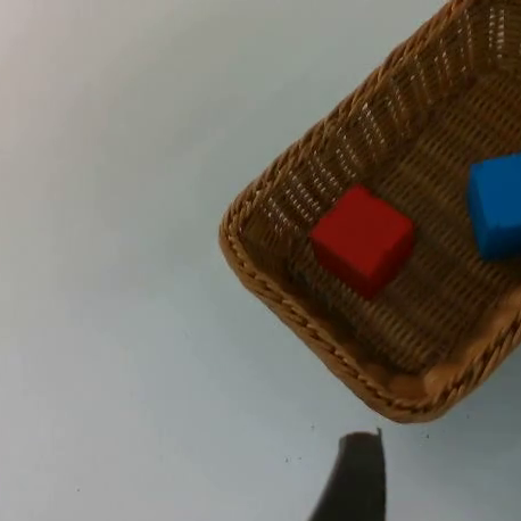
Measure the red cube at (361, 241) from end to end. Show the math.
Actual size: about 5.9 cm
Endpoints: (336, 275), (389, 205)
Size in pixels = sqrt((389 - 336)^2 + (275 - 205)^2) = 88 px
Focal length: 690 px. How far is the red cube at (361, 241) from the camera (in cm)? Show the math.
Depth = focal length * actual size / size in pixels = 690 * 5.9 / 88 = 46.3 cm
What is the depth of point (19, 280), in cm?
52.3
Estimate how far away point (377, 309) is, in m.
0.479
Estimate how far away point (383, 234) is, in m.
0.443
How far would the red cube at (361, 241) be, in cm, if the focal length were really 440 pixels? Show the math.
Depth = focal length * actual size / size in pixels = 440 * 5.9 / 88 = 29.5 cm
